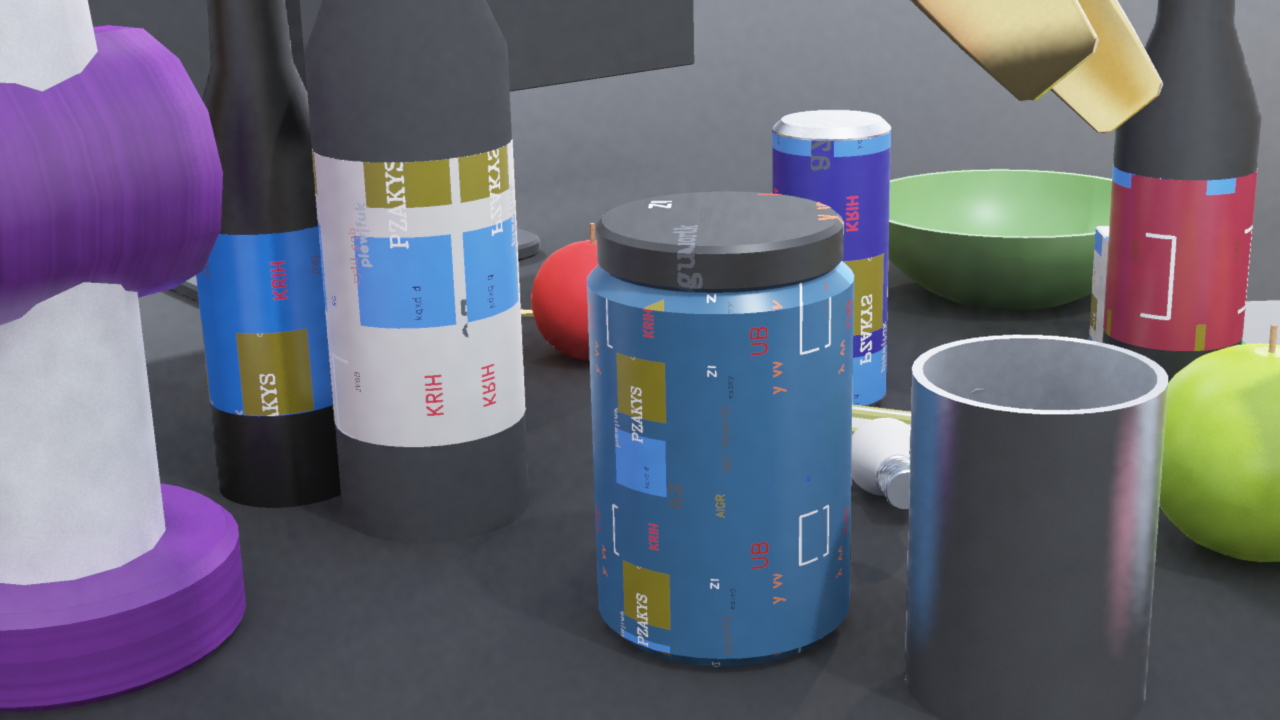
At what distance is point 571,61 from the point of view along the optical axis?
1174mm

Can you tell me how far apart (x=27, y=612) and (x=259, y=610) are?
95 mm

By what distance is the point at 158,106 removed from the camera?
55.1 cm

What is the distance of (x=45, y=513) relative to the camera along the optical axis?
0.558m

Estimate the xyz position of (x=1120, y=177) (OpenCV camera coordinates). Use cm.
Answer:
(20.8, -7.9, 74.9)

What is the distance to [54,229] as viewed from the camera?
0.524 metres

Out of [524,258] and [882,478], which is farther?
[524,258]

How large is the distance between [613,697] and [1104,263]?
42.1 cm

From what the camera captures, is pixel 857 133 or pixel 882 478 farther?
pixel 857 133

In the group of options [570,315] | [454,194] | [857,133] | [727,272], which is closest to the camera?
[727,272]

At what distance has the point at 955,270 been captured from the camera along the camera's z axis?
921mm

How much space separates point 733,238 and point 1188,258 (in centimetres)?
28.7

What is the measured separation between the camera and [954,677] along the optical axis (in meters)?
0.527

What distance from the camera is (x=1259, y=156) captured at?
133.1 centimetres

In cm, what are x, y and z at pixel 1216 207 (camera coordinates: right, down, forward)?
(24.3, -6.4, 73.0)

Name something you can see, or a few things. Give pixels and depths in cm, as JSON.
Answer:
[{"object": "jar", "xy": [722, 424], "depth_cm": 53.9}, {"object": "bowl", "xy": [999, 212], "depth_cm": 104.9}]

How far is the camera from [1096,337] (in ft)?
2.896

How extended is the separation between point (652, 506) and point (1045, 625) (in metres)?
0.128
